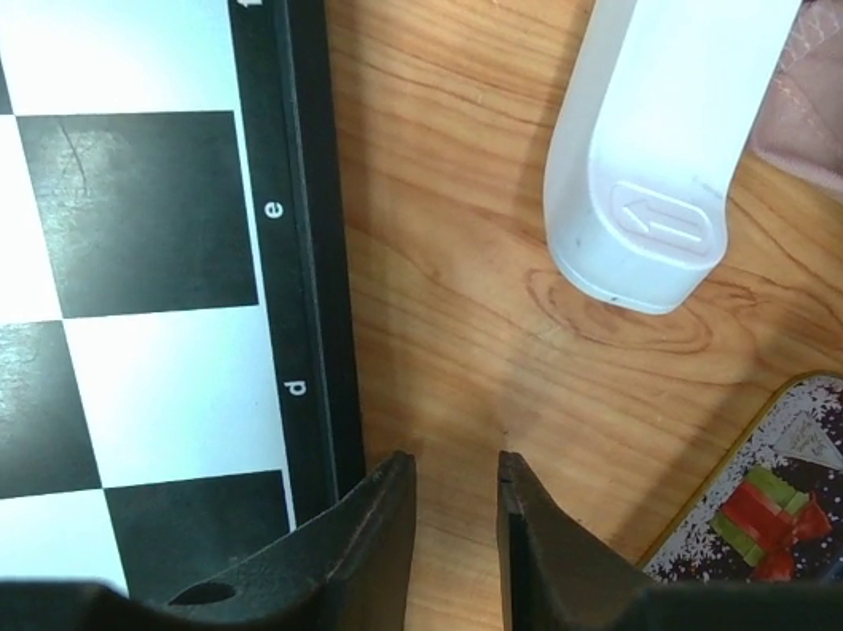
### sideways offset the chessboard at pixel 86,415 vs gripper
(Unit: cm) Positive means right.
-7.2

